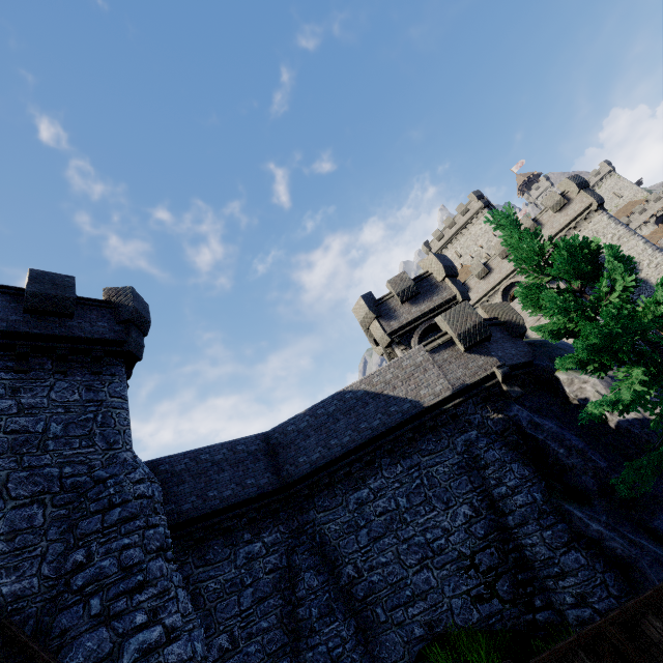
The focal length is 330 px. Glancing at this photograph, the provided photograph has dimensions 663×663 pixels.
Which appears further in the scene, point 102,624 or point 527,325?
point 527,325

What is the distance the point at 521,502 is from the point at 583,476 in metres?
2.11

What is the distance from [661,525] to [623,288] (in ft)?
22.1

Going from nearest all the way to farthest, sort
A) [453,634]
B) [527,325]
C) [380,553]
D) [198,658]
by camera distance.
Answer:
[198,658] < [453,634] < [380,553] < [527,325]

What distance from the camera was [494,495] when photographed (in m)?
11.9

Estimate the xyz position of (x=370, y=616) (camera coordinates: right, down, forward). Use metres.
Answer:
(1.39, 10.18, 11.82)

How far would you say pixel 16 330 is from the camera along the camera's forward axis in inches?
422

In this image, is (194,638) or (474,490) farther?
(474,490)

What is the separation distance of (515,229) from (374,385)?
8.13m

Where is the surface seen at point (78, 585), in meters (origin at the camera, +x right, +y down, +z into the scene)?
(-6.10, 6.12, 7.98)

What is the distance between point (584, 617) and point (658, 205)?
90.3 meters

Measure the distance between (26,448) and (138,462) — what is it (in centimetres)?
293

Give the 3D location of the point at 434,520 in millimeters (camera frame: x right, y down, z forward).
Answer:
(3870, 7098, 12445)

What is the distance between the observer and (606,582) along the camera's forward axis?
920cm

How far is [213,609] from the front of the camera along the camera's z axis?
439 inches

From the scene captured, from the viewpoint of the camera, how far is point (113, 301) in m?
13.8

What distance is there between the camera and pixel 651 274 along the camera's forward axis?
89.2ft

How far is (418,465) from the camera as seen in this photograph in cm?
1340

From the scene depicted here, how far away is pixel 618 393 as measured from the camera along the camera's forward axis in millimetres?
7734

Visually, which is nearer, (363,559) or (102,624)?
(102,624)

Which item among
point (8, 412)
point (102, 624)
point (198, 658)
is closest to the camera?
point (102, 624)

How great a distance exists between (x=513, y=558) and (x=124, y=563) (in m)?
11.9

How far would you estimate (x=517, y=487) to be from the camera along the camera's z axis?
11.4 meters
